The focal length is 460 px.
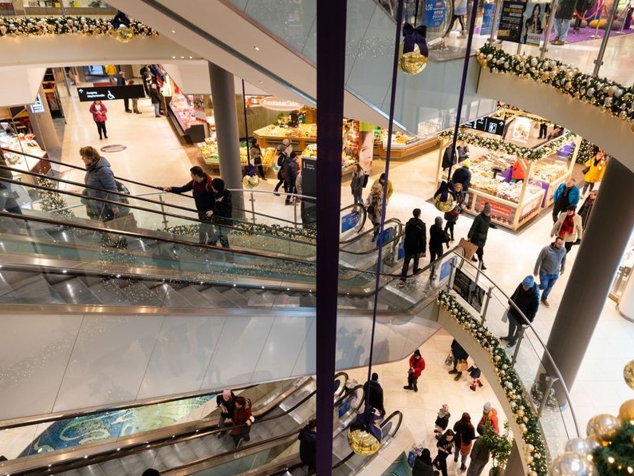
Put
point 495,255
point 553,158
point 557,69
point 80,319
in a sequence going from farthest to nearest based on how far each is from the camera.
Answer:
point 553,158 > point 495,255 > point 557,69 > point 80,319

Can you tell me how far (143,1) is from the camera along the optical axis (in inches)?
222

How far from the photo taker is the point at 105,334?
423 cm

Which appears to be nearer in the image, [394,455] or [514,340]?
[514,340]

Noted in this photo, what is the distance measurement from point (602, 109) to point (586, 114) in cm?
37

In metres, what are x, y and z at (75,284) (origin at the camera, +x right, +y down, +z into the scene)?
(-2.12, 0.42, 4.28)

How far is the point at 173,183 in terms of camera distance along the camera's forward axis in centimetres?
1276

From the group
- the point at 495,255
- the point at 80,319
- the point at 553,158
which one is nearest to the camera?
the point at 80,319

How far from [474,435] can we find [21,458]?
597 cm

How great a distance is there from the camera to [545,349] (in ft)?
15.2

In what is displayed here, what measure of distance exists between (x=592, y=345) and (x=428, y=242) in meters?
3.43

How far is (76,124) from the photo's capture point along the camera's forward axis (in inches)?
679

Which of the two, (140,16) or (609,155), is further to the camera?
(140,16)

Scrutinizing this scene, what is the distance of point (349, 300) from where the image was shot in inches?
232

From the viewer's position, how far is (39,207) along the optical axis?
4676 mm

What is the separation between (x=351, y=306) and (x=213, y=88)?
6.19 meters

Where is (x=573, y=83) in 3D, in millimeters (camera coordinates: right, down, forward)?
(2770, -1660, 4813)

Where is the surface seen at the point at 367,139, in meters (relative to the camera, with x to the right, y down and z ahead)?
(1.52, -2.92, 13.73)

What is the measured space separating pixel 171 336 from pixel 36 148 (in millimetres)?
10606

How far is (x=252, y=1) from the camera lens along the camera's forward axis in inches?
180

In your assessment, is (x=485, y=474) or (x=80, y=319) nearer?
(x=80, y=319)

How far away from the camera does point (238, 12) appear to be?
4.54 m

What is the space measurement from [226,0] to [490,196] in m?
8.71
